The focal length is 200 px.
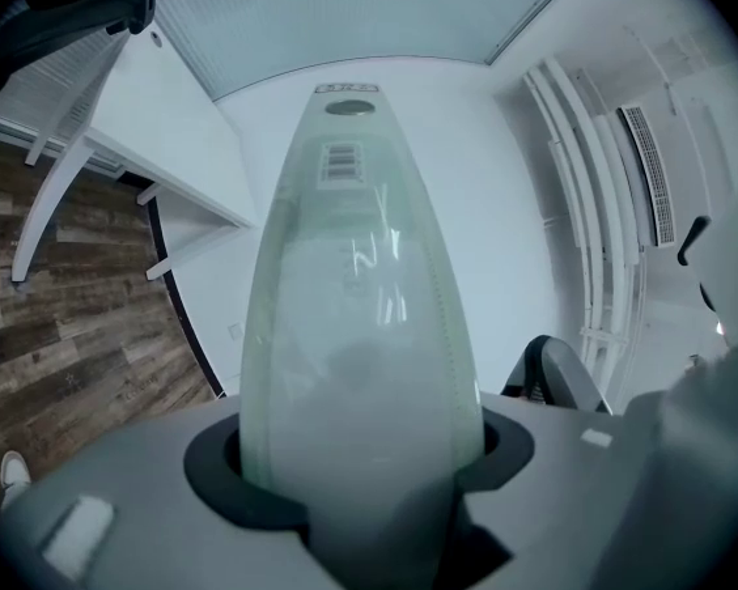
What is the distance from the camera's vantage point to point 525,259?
1147 mm

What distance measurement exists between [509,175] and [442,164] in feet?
1.78

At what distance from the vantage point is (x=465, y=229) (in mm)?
1048

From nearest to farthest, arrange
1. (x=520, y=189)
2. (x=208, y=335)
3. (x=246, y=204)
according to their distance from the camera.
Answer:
(x=246, y=204) < (x=208, y=335) < (x=520, y=189)

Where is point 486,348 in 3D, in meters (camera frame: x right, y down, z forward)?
(0.774, 0.357, 1.173)

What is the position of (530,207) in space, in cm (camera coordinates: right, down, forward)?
(116.3, -62.7, 111.2)

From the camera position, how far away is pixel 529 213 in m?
1.12

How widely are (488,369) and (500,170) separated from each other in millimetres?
1363

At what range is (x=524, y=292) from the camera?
117.5 cm

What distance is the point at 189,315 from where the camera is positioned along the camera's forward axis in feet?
2.91

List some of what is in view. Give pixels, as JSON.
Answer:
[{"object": "board", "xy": [350, 288]}]

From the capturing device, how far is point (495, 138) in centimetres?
101.3

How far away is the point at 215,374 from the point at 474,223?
1.79 metres

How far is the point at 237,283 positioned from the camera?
0.91 metres

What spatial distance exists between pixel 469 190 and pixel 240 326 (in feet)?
4.99

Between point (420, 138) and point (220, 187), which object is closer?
point (220, 187)

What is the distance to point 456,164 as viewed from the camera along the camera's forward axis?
99.4cm

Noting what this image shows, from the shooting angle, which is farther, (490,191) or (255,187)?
(490,191)
